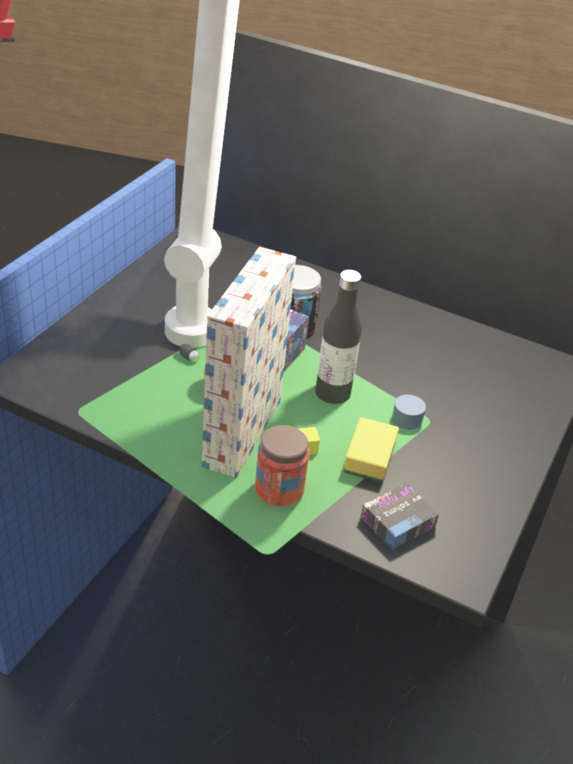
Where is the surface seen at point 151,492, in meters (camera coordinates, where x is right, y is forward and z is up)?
(-0.342, 2.395, -0.282)

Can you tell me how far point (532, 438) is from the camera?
152.0 centimetres

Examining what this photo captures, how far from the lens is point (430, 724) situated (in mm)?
2040

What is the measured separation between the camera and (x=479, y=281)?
177.9 centimetres

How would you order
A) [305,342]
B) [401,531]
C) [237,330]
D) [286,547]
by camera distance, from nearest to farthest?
[237,330] → [401,531] → [305,342] → [286,547]

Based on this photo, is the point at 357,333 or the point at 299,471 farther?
the point at 357,333

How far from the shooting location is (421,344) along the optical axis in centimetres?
169.0

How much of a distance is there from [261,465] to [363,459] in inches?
6.58

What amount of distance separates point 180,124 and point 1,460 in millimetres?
2390

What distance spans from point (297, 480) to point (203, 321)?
0.411 meters

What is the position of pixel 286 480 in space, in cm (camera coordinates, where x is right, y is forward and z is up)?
(0.1, 132.0, -13.9)

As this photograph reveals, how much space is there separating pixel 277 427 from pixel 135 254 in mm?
701

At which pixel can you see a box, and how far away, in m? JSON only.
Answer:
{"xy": [399, 515], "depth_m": 1.328}

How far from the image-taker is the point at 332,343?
147.0 cm

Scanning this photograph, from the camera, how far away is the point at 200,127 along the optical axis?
1379 millimetres

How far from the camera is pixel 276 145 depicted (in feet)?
5.992

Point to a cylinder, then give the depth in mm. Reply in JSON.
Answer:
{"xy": [408, 412], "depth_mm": 1495}

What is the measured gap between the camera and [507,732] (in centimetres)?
204.2

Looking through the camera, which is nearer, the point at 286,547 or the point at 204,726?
the point at 204,726
